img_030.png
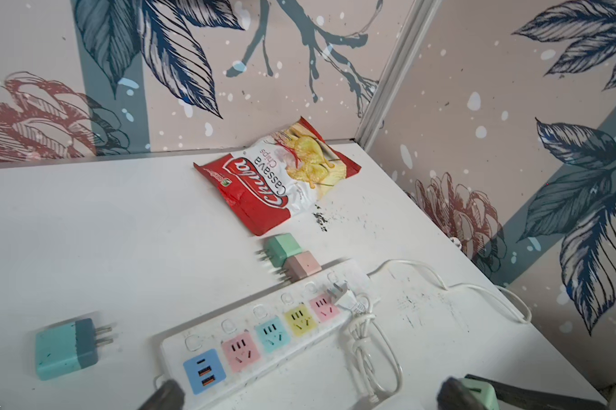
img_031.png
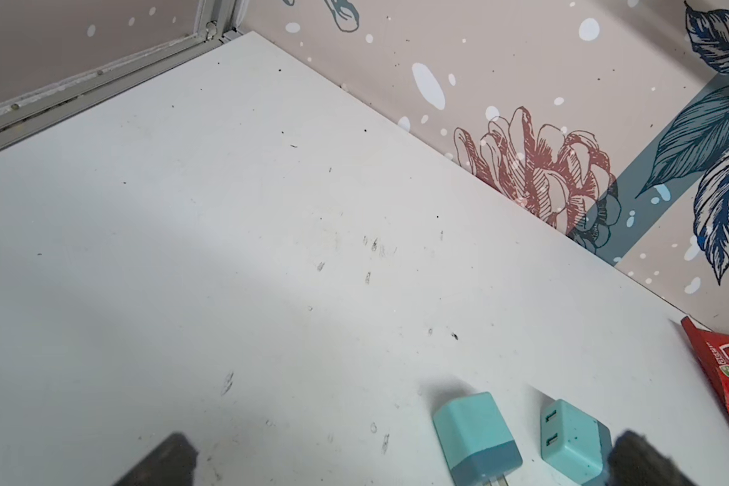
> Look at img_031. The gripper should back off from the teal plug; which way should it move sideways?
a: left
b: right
a
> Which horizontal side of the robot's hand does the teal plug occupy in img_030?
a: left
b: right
a
